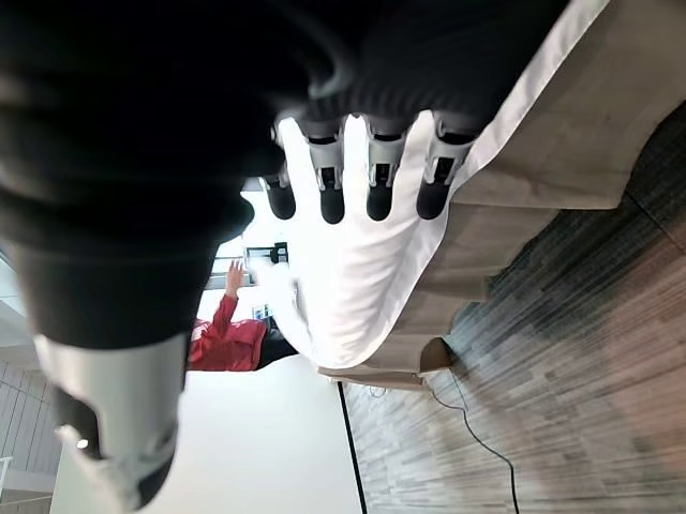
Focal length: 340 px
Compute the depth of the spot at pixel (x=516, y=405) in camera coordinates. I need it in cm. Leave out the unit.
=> 96.1
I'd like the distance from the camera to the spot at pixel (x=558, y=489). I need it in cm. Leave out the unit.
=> 85.1
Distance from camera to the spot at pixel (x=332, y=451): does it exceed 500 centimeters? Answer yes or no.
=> no
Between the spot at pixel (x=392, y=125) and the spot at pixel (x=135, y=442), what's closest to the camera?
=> spot at pixel (x=135, y=442)
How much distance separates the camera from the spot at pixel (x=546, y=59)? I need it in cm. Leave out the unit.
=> 24.4
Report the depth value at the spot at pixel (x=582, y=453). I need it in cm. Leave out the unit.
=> 77.9
